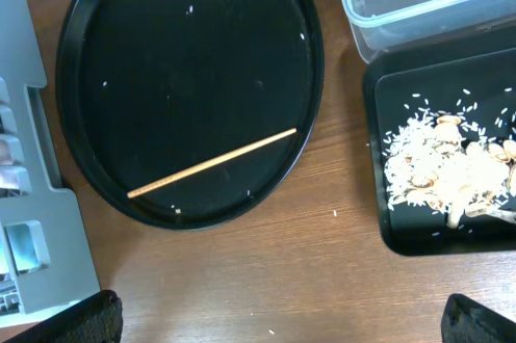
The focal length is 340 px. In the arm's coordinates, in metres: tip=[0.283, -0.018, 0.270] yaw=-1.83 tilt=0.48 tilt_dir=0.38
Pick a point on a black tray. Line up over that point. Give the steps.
Black tray: pixel (478, 63)
Going straight down, the gripper lands at: (358, 207)
Offset right in the picture ≈ 0.108 m
Offset up in the picture ≈ 0.141 m
Picture right, in the arm's axes = (cos(yaw), sin(yaw)) = (cos(-1.83), sin(-1.83)) = (-0.256, -0.967)
Picture up, in the arm's axes = (-sin(yaw), cos(yaw)) = (0.967, -0.256)
Move = offset right × picture right + offset up × picture up = 0.108 × (-0.256, -0.967) + 0.141 × (0.967, -0.256) = (0.109, -0.141) m
Target = tip + move = (0.283, -0.018) + (0.109, -0.141) = (0.392, -0.159) m
Length of the move = √(0.109² + (-0.141)²) = 0.178 m
Lined up before moving (within 0.02 m)? 0.178 ≥ 0.02, so no
